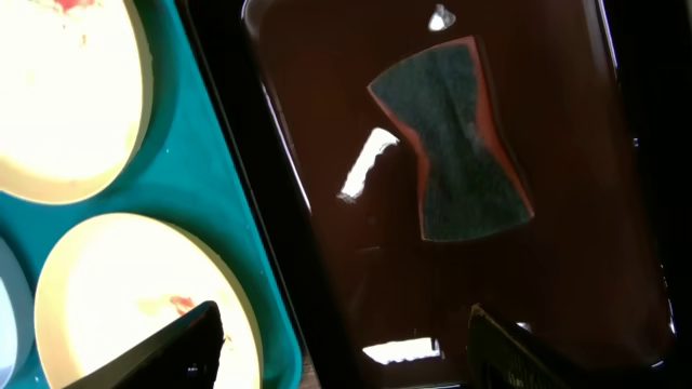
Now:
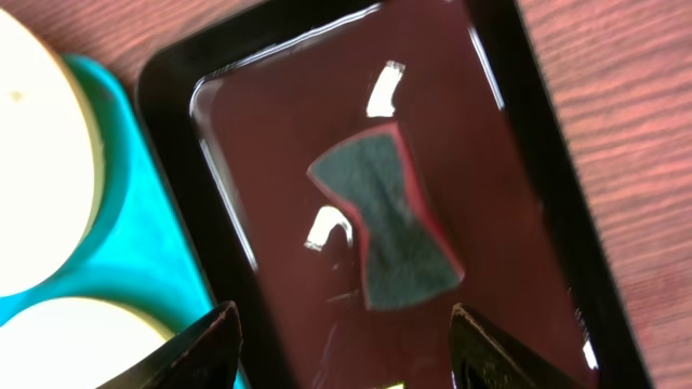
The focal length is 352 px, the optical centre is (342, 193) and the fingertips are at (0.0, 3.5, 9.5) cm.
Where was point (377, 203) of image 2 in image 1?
[445, 126]
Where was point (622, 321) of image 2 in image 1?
out of view
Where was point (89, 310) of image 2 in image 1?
[142, 227]
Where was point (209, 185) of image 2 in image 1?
[259, 105]
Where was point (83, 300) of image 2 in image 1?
[137, 217]
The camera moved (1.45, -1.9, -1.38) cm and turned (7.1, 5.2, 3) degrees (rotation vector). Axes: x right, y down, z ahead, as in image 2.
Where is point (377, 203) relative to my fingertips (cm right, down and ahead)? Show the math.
Match in image 1: (445, 126)
Lens distortion: small
Without the rotation = (445, 126) rotated by (-7.1, -5.2, -3) degrees = (407, 167)
Shift in y = 167 - 203 = -36 px
Pixels from centre = 167 - 193 = -26 px
Depth = (focal length * move down - pixels from centre * move ahead) / shift = (352 * (-1.9) - (-26) * (-1.38)) / (-36) = (-668.8 - 35.88) / (-36) = -704.68 / (-36) = 19.6 cm
Right of the camera = (x - centre x) * depth / focal length = (377 - 342) * 19.6 / 352 = 1.9 cm
Down from the camera = (y - centre y) * depth / focal length = (203 - 193) * 19.6 / 352 = 0.6 cm
From the fingertips = (right, down, depth) - fingertips = (1.9, 0.6, 19.6) - (0.0, 3.5, 9.5) = (1.9, -2.9, 10.1) cm
Would the fingertips close on that exact spot? no
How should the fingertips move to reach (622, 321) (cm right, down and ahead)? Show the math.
Match in image 1: out of view, so can't triangulate
Depth: about 16.3 cm
Right of the camera: about 13.1 cm
Down from the camera: about 6.0 cm
From the fingertips = (right, down, depth) - fingertips = (13.1, 6.0, 16.3) - (0.0, 3.5, 9.5) = (13.1, 2.5, 6.8) cm
Would the fingertips close on that exact spot? no
